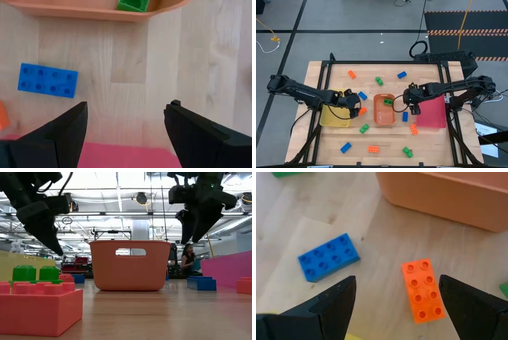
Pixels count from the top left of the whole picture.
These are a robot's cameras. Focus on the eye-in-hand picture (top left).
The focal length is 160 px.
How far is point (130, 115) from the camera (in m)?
0.21
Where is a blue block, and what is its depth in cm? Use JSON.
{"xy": [47, 80], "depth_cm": 17.9}
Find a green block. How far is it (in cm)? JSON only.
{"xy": [134, 0], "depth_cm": 18.2}
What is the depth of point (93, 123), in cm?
20.8
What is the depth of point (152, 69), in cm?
21.5
